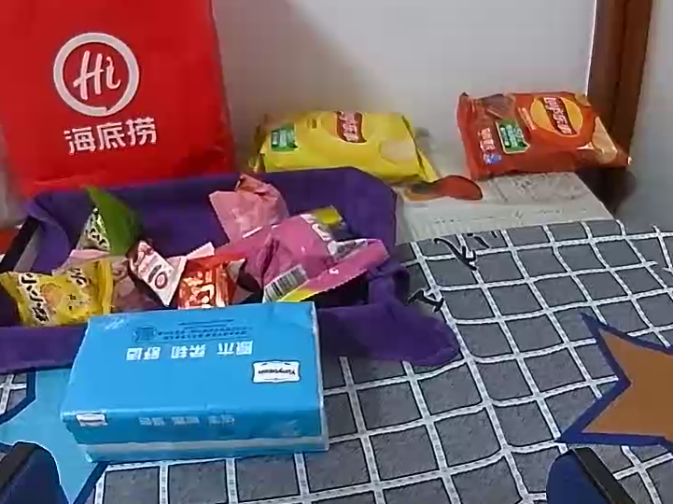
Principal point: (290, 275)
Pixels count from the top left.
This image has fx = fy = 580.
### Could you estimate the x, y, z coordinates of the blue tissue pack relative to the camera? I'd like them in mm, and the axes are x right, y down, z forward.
(-43, 54, 321)

